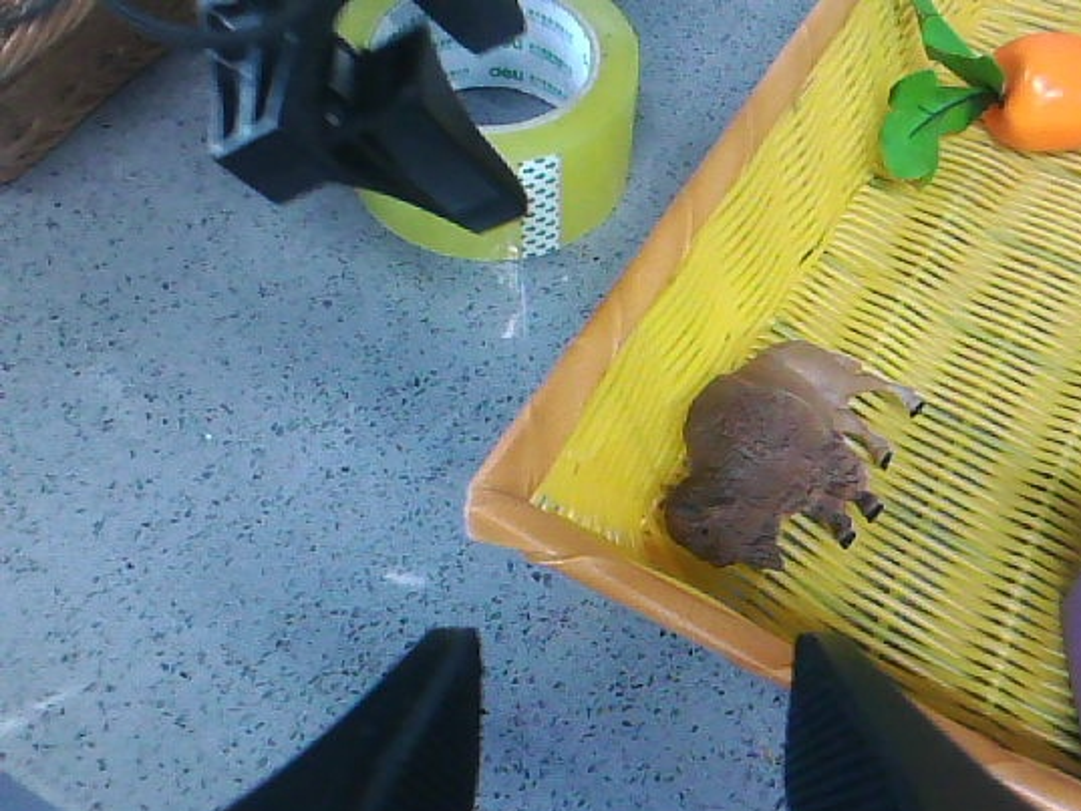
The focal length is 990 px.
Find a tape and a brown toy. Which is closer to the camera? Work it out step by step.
Tape: pixel (574, 59), depth ≈ 37.9 cm
Brown toy: pixel (767, 427), depth ≈ 28.1 cm
Comparison: 28.1 < 37.9
Answer: brown toy
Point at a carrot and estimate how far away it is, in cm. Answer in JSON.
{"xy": [1053, 91], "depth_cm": 36.9}
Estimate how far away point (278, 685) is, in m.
0.28
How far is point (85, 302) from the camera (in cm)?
34.3
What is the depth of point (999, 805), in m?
0.07
